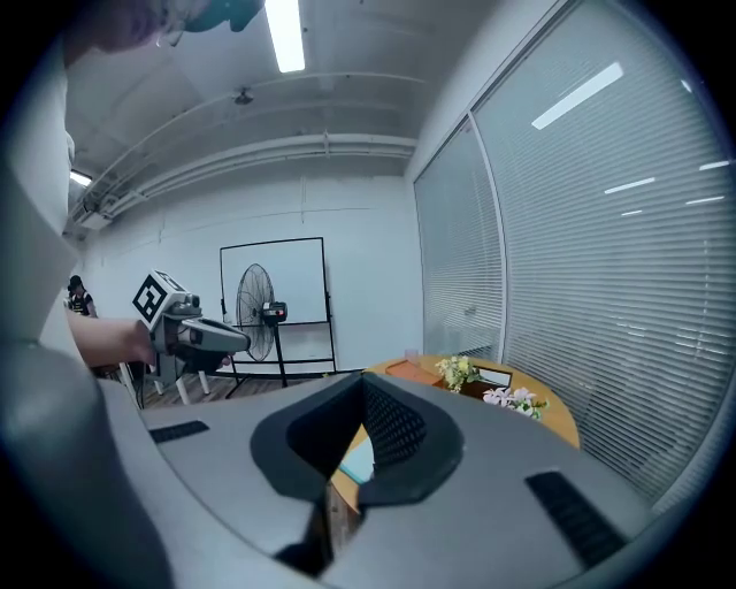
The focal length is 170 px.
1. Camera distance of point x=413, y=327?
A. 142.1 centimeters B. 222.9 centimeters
B.
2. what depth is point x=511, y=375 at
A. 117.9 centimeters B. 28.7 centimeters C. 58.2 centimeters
C.
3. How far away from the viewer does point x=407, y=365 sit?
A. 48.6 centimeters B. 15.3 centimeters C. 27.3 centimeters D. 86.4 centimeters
D.
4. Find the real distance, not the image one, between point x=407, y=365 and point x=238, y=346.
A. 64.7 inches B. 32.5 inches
B.
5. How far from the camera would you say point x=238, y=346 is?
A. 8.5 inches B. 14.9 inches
A.
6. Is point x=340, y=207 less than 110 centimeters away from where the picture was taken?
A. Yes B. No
B.
